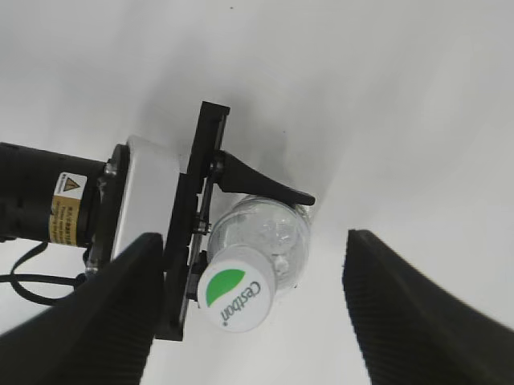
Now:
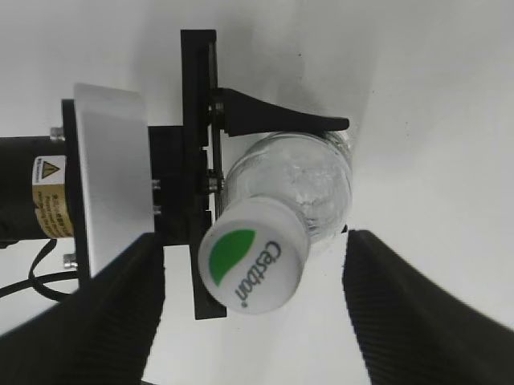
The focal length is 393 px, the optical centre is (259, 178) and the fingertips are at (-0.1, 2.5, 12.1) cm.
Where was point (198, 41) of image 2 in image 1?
[215, 113]
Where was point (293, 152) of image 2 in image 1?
[270, 216]
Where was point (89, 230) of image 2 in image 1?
[117, 245]
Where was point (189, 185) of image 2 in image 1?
[185, 224]
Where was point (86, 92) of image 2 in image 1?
[140, 144]
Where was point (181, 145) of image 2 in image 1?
[184, 190]
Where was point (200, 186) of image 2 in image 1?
[192, 226]
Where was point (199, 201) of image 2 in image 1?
[187, 238]
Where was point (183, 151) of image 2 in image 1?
[184, 195]
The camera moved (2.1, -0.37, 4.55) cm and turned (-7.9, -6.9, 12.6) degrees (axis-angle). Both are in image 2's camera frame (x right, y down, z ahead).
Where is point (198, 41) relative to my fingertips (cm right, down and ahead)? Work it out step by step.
Same point in image 1: (215, 113)
Lens distortion: small
With the camera's turn undone = (215, 113) rotated by (7.9, 6.9, -12.6) degrees = (242, 63)
Disparity in x = 242 − 198 = 44 px
Pixels from centre = 242 − 259 = -17 px
Depth = (focal length × move right − pixels from centre × move ahead) / disparity = (393 × 2.1 − (-17) × 4.55) / 44 = (825.3 − (-77.35)) / 44 = 902.65 / 44 = 20.5 cm
Right of the camera = (x − centre x) × depth / focal length = (198 − 259) × 20.5 / 393 = -3.2 cm
Down from the camera = (y − centre y) × depth / focal length = (41 − 178) × 20.5 / 393 = -7.1 cm
From the fingertips = (right, down, depth) − fingertips = (-3.2, -7.1, 20.5) − (-0.1, 2.5, 12.1) = (-3.1, -9.6, 8.4) cm
Between the fingers? no
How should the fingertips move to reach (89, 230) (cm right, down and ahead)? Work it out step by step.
Same point in image 1: (117, 245)
Lens distortion: small
With the camera's turn undone = (117, 245) rotated by (7.9, 6.9, -12.6) degrees = (181, 212)
Disparity in x = 181 − 89 = 92 px
Pixels from centre = 181 − 259 = -78 px
Depth = (focal length × move right − pixels from centre × move ahead) / disparity = (393 × 2.1 − (-78) × 4.55) / 92 = (825.3 − (-354.9)) / 92 = 1180.2 / 92 = 12.8 cm
Right of the camera = (x − centre x) × depth / focal length = (89 − 259) × 12.8 / 393 = -5.5 cm
Down from the camera = (y − centre y) × depth / focal length = (230 − 178) × 12.8 / 393 = 1.7 cm
From the fingertips = (right, down, depth) − fingertips = (-5.5, 1.7, 12.8) − (-0.1, 2.5, 12.1) = (-5.4, -0.8, 0.7) cm
Between the fingers? no
